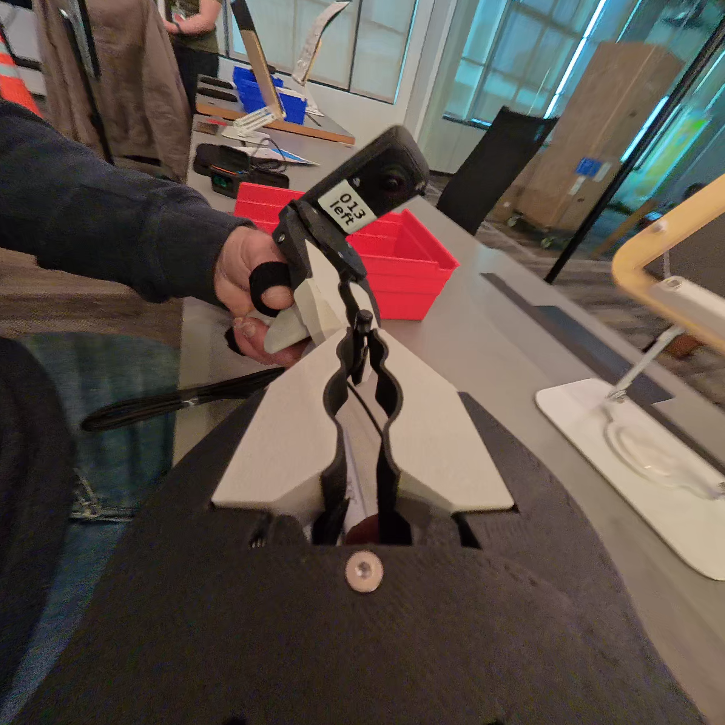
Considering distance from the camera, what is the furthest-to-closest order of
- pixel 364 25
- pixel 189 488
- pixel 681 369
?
pixel 364 25, pixel 681 369, pixel 189 488

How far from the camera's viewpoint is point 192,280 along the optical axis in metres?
0.266

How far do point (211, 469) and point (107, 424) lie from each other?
246 millimetres

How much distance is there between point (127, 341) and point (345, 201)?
0.294 meters

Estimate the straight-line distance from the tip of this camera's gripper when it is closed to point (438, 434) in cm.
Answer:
8.2

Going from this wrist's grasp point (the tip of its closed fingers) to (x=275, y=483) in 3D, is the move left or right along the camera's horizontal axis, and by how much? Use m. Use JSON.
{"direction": "left", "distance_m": 0.020}

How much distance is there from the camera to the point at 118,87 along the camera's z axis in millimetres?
1465

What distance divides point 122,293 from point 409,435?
177.3 centimetres

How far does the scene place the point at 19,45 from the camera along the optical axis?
8.156 feet

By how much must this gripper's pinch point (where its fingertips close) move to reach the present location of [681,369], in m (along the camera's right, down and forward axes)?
(2.169, 0.062, 1.919)

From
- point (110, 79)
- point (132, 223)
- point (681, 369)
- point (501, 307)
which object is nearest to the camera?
point (132, 223)

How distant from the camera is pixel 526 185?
3527 millimetres

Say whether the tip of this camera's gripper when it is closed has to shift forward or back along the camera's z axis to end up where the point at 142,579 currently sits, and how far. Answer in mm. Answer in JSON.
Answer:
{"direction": "back", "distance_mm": 101}

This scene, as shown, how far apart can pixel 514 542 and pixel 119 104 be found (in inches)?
91.60

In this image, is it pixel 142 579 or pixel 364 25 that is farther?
pixel 364 25

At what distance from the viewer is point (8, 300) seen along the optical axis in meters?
1.234

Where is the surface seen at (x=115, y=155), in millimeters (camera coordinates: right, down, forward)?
(-1364, -1145, 1681)

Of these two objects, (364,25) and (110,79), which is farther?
(364,25)

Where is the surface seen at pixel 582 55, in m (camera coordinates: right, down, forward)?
(3.266, -4.563, 4.524)

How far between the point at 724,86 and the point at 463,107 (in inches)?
114.56

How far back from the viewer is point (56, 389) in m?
0.272

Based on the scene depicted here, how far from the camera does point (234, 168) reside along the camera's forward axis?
0.727 meters

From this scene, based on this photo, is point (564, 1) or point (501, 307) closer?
point (501, 307)

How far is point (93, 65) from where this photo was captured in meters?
1.133

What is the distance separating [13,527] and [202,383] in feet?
0.499

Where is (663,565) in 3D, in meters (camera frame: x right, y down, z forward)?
(0.269, 0.182, 0.273)

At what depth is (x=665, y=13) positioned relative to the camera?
3.966m
